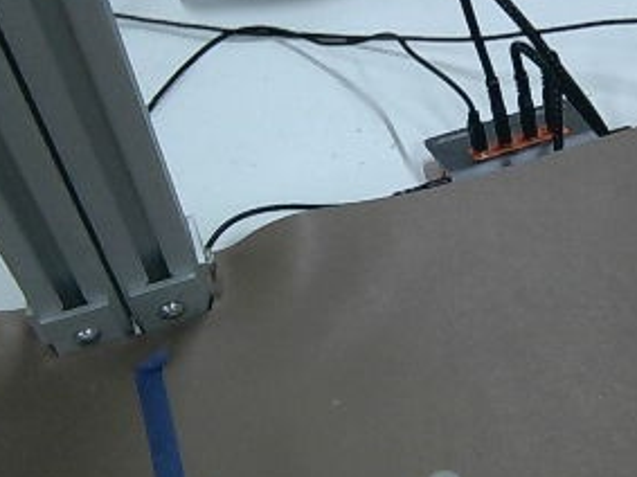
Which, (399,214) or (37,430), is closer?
(37,430)

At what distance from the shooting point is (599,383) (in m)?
0.387

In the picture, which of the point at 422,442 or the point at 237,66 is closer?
the point at 422,442

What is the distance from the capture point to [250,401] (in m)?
0.403

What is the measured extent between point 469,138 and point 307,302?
208 millimetres

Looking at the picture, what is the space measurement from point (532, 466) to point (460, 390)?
4.1cm

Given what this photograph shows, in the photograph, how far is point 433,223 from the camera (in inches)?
17.59

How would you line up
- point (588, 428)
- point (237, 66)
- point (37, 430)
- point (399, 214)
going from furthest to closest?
point (237, 66) → point (399, 214) → point (37, 430) → point (588, 428)

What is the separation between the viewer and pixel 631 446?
368 millimetres

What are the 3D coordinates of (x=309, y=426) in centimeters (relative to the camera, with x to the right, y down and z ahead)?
(-0.3, 7.0, 39.3)

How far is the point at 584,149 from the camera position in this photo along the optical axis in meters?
0.463

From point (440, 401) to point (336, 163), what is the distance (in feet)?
0.831

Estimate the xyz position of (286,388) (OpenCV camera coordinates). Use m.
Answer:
(-0.011, 0.057, 0.405)

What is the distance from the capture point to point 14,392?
42.0 centimetres

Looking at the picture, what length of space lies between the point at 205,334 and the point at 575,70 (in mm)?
332

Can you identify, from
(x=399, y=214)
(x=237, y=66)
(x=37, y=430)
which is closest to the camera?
(x=37, y=430)

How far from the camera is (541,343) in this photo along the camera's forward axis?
0.402 metres

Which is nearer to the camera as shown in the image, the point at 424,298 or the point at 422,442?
the point at 422,442

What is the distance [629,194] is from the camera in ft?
1.452

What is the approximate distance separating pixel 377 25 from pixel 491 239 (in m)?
0.295

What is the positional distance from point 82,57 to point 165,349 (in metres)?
0.136

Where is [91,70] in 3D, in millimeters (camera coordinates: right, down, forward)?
(-69, -51, 330)

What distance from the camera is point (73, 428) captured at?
0.406 metres
